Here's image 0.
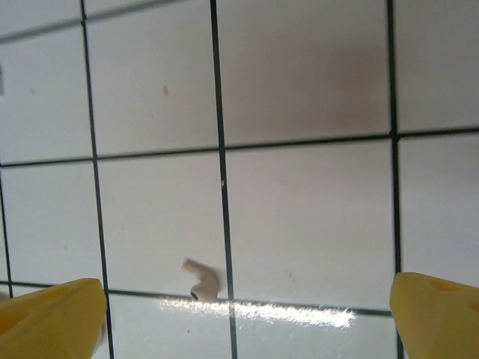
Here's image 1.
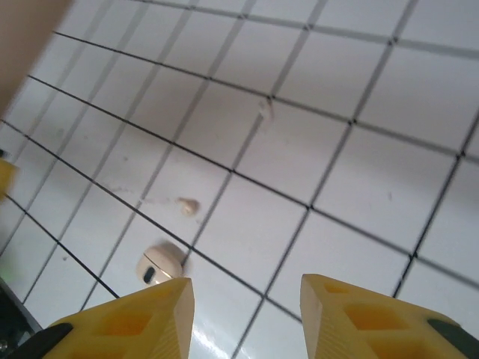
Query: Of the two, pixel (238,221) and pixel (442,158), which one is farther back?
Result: Pixel (238,221).
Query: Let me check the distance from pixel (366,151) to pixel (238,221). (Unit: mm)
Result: Around 152 millimeters.
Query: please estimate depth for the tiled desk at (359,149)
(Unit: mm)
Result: Around 297 millimeters.
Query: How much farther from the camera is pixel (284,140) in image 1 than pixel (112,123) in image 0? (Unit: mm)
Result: 121 millimeters.
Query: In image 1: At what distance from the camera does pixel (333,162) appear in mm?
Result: Around 304 millimeters.
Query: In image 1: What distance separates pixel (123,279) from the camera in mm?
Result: Around 363 millimeters.
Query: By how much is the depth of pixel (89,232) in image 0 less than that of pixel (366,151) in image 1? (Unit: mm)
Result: 71 millimeters.
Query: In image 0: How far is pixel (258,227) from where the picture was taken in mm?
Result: Around 185 millimeters.
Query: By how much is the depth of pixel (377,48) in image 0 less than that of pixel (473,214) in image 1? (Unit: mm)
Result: 88 millimeters.
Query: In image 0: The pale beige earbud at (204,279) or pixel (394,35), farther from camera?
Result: The pale beige earbud at (204,279).
